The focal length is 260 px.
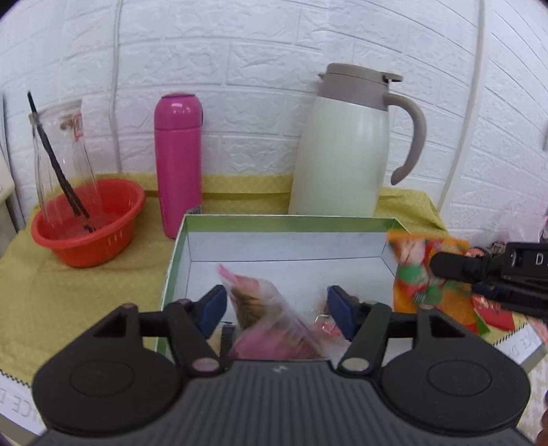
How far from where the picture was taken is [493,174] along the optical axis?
49.5 centimetres

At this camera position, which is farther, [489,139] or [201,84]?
[489,139]

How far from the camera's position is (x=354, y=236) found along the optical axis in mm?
328

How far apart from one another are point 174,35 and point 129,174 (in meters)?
0.23

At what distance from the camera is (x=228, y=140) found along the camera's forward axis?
0.37 metres

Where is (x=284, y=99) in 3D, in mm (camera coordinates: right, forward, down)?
(3, 350, -192)

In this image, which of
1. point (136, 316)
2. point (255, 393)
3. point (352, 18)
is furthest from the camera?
point (352, 18)

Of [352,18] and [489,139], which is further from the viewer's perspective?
[489,139]

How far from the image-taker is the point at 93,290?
0.755 ft

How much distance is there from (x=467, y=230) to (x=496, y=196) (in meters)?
0.14

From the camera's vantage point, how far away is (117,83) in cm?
28.0

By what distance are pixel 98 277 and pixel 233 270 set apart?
0.17 metres

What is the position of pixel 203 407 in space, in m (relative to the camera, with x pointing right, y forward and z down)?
(-0.017, 0.043, 0.039)

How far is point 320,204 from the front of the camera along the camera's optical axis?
329 mm

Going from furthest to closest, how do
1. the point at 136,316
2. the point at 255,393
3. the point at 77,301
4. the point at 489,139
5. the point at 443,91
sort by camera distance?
1. the point at 489,139
2. the point at 443,91
3. the point at 77,301
4. the point at 136,316
5. the point at 255,393

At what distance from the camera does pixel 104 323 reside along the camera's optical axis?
0.07 meters

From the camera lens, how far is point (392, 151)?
0.42m

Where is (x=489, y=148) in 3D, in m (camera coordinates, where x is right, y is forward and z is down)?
(0.510, 0.450, -0.196)

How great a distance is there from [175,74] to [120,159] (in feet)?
0.53

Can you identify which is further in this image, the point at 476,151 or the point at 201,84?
the point at 476,151

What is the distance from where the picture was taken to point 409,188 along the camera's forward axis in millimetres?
475

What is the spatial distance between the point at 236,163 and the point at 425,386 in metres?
0.39

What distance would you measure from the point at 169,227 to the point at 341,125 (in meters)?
0.26
